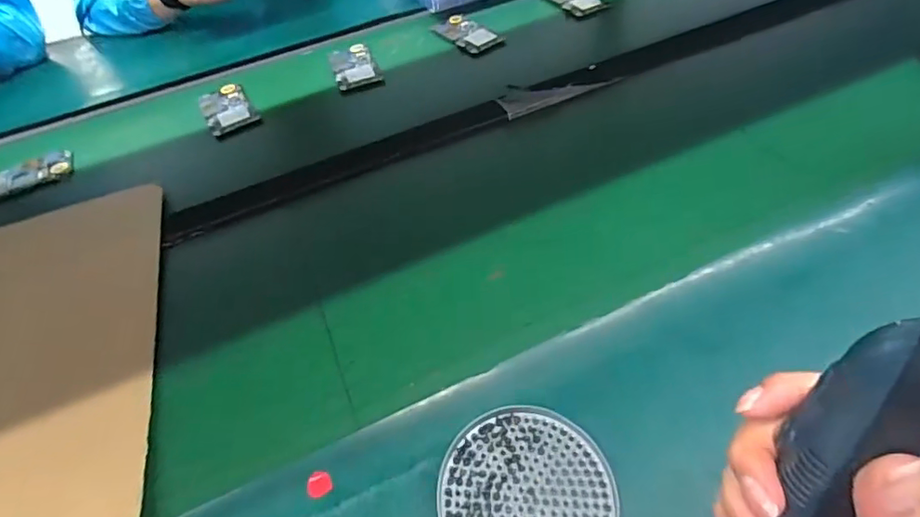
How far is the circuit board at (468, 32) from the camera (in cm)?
83.8
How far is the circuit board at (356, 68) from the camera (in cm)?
80.7
